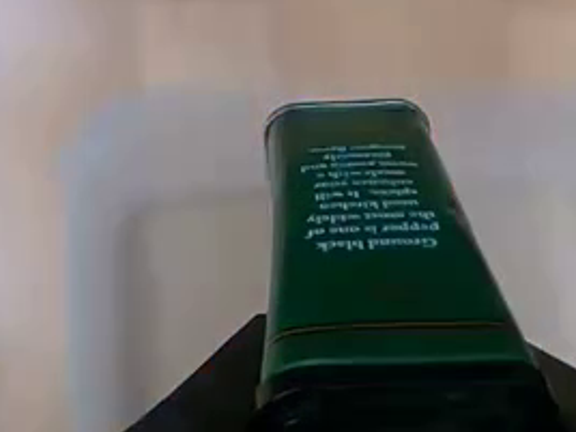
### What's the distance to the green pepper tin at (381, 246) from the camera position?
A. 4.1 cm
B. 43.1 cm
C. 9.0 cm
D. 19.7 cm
C

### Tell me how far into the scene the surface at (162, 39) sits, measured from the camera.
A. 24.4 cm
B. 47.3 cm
A

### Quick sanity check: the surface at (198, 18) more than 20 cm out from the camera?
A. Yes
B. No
A

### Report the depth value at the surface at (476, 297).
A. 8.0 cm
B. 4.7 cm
A

